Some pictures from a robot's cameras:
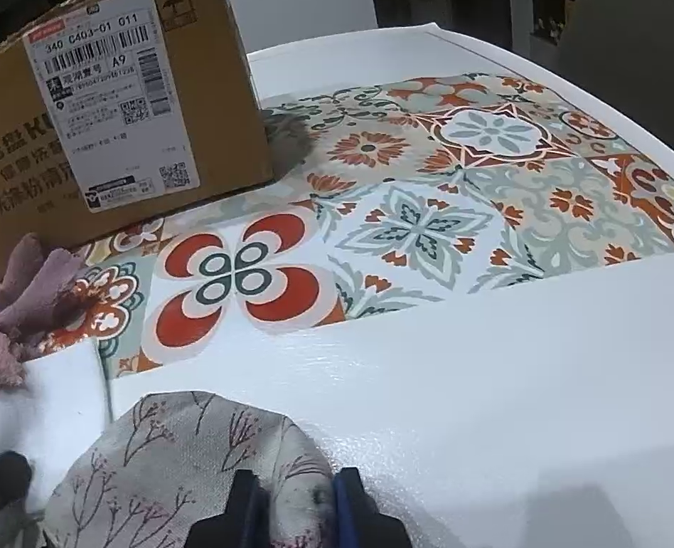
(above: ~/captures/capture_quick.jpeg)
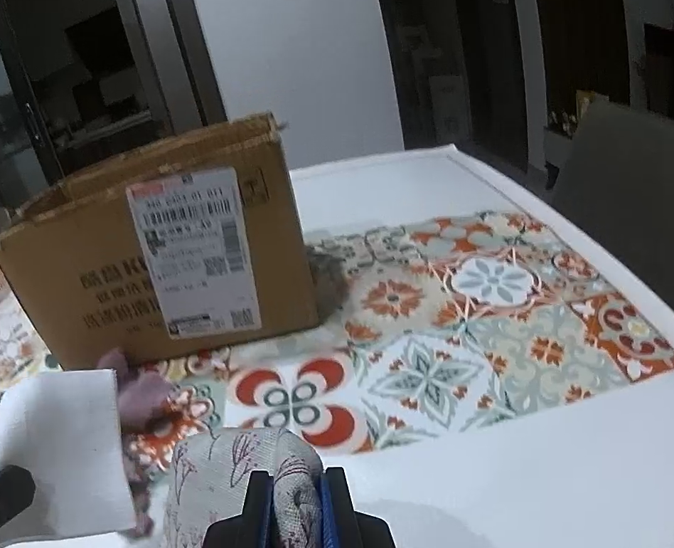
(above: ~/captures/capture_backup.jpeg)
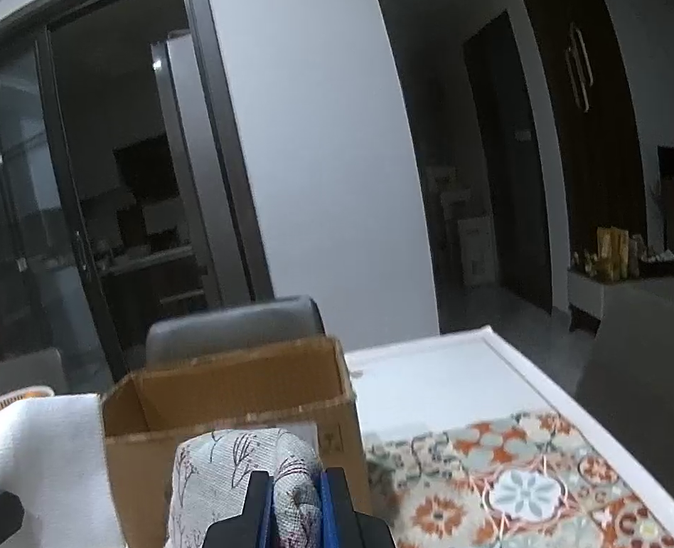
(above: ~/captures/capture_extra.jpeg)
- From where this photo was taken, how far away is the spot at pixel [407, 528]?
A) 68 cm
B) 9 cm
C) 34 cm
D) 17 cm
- C) 34 cm
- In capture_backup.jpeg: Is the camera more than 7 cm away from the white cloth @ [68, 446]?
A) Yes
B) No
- A) Yes
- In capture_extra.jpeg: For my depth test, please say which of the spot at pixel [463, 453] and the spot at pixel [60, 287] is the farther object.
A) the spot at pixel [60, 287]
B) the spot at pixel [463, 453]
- A) the spot at pixel [60, 287]
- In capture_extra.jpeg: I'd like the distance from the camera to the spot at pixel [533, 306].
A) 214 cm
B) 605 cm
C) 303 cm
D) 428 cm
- C) 303 cm
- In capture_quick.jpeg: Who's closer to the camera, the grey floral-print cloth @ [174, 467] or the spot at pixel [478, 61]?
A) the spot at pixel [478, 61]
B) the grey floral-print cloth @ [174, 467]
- B) the grey floral-print cloth @ [174, 467]
